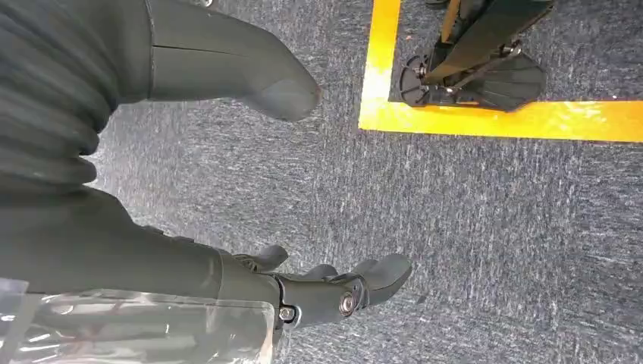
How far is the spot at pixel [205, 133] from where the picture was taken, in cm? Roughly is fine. 105 cm
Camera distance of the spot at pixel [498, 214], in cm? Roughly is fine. 61 cm
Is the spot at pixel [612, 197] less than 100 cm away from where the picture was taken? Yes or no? yes
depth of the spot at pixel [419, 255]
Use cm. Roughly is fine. 68 cm
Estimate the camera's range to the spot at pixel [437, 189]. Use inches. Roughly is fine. 26 in
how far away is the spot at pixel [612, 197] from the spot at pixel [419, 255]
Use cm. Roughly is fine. 33 cm
